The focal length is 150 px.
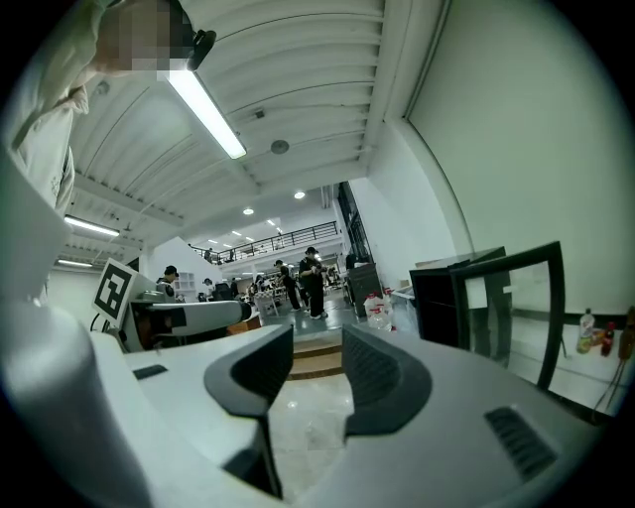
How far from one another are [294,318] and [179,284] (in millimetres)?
3861

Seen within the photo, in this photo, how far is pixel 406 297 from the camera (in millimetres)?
1087

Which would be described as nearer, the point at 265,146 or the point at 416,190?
the point at 416,190

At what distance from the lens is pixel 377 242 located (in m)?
2.859

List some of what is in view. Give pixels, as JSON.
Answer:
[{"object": "fridge", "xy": [447, 297]}]

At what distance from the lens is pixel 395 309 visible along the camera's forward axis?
4.370 feet

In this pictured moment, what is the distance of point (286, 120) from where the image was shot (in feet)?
4.506

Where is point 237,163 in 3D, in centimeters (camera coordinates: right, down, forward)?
(-108.4, -119.3, 174.7)

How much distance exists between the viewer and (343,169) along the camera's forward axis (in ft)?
7.883

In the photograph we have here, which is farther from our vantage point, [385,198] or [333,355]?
[385,198]

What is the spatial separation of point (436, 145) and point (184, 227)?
4.067 meters

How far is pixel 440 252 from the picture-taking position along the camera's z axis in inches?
46.68

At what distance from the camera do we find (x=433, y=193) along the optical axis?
3.579 feet

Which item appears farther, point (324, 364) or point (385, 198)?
point (385, 198)

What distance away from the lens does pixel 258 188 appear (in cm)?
241.1

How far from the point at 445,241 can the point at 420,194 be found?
53.2cm

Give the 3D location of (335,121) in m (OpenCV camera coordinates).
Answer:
(0.245, -1.614, 1.527)

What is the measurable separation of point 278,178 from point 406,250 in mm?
2327
